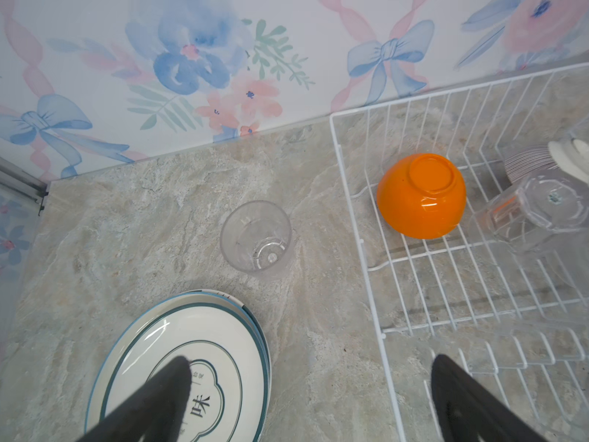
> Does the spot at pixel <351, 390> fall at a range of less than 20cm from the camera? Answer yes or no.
no
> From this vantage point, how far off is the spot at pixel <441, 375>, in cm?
Roughly 8.2cm.
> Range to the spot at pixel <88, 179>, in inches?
Its depth is about 19.0in.
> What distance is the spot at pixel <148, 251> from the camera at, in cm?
Looks like 40.4cm.
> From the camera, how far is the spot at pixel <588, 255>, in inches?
Maybe 11.7in.
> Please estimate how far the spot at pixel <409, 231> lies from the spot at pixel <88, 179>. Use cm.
Straight line: 55.9cm.
